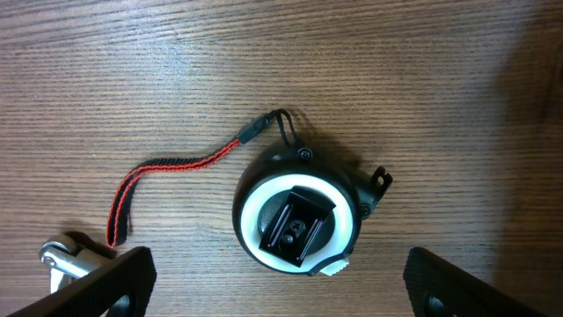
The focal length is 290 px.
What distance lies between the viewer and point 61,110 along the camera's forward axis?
0.143 meters

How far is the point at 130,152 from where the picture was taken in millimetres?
147

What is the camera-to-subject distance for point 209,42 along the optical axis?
12.8 cm

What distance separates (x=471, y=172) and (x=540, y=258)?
0.066 m

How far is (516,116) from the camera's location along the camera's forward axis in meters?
0.129

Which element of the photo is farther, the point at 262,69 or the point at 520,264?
the point at 520,264

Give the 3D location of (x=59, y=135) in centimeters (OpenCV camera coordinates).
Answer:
(-11.6, -1.3, 14.7)

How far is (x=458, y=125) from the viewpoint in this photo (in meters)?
0.132

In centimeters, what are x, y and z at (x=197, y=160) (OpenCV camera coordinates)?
(-4.2, 0.1, 14.3)

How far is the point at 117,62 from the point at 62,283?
0.437 feet

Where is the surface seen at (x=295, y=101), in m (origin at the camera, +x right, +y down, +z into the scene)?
(0.006, -0.027, 0.134)

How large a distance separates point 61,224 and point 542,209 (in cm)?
26.1

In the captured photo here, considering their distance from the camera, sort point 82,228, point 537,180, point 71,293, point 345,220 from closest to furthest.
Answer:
1. point 71,293
2. point 345,220
3. point 537,180
4. point 82,228

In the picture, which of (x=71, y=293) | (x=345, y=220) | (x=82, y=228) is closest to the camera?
(x=71, y=293)

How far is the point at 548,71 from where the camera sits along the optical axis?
123 mm

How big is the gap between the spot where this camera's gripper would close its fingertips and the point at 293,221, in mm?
21

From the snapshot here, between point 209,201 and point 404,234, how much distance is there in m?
0.106

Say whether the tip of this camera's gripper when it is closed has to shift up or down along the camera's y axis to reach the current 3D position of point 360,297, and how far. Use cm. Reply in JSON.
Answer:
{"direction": "down", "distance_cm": 4.7}

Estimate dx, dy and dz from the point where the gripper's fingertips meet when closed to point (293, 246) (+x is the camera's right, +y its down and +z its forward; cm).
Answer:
(0.6, 0.2, 2.0)

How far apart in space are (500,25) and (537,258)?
0.403 ft

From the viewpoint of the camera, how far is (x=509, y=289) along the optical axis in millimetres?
159

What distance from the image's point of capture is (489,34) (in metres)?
0.120

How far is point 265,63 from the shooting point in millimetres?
129

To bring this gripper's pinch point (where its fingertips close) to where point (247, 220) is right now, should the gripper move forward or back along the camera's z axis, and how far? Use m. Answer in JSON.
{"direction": "forward", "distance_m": 0.019}

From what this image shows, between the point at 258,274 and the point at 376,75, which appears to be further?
the point at 258,274

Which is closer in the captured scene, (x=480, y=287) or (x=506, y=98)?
(x=480, y=287)

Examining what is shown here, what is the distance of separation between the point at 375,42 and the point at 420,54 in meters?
0.020
